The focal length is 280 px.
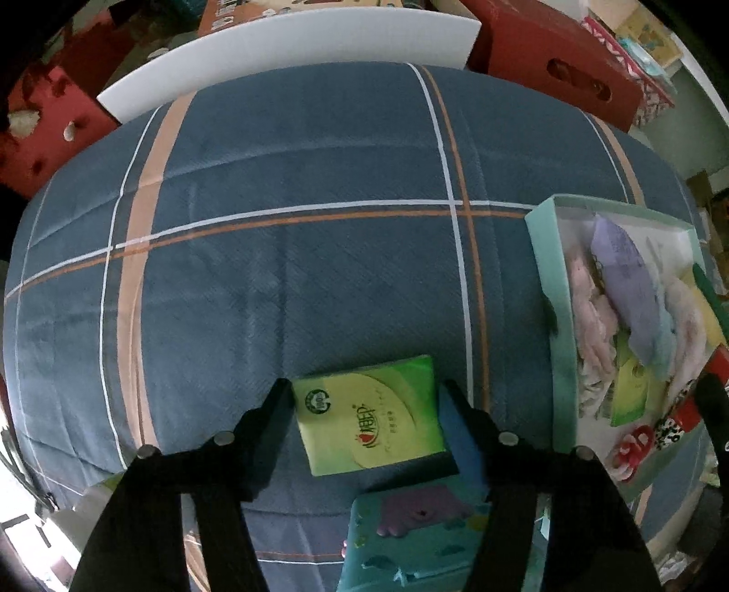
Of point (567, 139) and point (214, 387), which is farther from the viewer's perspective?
point (567, 139)

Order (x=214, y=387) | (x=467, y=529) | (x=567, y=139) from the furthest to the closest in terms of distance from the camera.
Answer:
(x=567, y=139), (x=214, y=387), (x=467, y=529)

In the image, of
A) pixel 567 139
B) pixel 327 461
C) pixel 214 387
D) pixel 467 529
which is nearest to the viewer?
pixel 467 529

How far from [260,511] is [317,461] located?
6.8 centimetres

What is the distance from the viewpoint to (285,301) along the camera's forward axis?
139 mm

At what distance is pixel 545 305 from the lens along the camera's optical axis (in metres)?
0.14

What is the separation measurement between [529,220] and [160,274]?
0.751 ft

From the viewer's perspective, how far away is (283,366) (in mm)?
136

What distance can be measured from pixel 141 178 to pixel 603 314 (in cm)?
30.9

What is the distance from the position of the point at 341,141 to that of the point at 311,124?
27 mm

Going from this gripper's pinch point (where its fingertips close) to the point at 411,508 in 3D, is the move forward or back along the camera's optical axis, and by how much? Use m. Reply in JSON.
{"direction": "back", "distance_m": 0.023}

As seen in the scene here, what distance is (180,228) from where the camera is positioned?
14.1 centimetres

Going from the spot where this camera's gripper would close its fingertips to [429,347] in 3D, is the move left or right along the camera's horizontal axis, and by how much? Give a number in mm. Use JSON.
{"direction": "right", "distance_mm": 34}

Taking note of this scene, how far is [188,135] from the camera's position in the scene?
0.15 meters

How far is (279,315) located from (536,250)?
152mm

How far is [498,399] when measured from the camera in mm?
138

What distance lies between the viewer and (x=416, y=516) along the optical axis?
0.327ft

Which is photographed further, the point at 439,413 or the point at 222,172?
the point at 222,172

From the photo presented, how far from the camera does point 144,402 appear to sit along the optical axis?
13.0 centimetres

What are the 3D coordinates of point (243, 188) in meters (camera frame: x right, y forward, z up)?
(-0.071, 0.145, 0.075)

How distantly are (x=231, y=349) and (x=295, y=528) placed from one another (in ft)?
0.38

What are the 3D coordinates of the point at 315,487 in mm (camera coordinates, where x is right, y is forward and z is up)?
(-26, 131, -96)

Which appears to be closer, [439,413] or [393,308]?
[439,413]

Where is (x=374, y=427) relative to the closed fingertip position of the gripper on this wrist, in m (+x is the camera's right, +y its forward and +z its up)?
(0.005, -0.017, -0.015)

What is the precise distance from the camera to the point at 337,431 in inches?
4.46

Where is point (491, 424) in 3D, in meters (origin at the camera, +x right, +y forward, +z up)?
(0.045, 0.085, -0.039)

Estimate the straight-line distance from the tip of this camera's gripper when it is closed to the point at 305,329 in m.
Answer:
0.04
